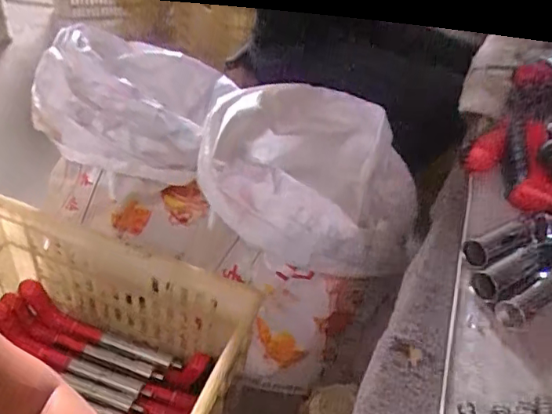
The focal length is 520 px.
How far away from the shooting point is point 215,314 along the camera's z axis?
0.892m

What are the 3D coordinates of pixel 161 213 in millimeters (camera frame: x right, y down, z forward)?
(-227, 13, 1043)

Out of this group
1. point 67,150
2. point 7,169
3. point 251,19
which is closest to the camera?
point 67,150

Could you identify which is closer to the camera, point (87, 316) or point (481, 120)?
point (481, 120)

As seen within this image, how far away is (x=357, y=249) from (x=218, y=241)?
0.288m

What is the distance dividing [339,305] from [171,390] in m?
0.338

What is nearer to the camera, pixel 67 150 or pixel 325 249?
pixel 325 249

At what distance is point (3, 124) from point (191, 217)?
0.993 metres

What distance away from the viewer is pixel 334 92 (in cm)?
91.9

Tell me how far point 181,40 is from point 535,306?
1.521 metres

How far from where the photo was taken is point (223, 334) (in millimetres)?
898

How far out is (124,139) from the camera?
86.5 cm

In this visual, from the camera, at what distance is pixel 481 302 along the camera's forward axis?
466 mm

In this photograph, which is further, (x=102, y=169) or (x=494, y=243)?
(x=102, y=169)

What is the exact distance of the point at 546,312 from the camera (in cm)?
45.4

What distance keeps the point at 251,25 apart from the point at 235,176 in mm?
474

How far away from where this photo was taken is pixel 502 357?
431 mm

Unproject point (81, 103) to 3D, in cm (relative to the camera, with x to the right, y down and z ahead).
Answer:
(-31.7, -16.9, 85.1)

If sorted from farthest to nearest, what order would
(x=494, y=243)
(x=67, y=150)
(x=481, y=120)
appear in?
(x=67, y=150)
(x=481, y=120)
(x=494, y=243)

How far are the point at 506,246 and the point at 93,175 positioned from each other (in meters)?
0.694

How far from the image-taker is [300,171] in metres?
0.982

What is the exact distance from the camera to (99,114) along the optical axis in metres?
0.851

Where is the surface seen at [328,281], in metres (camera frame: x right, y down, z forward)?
(0.086, 0.124, 0.866)
